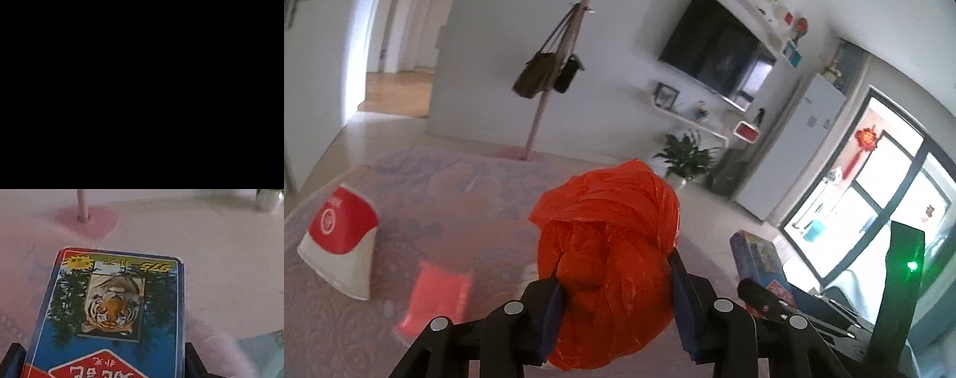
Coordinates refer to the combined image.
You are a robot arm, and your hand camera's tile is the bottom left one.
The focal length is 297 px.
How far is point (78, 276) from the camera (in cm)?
12.7
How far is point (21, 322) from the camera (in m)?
0.216
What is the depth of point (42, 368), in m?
0.100
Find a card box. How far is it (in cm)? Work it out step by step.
Location: (105, 350)
Opposite edges: (30, 343), (184, 360)
Size in the image = √((184 − 30)² + (360 − 343)²) = 155 px
Actual size ≈ 5.7 cm
Depth = focal length × actual size / size in the image = 297 × 5.7 / 155 = 10.9 cm
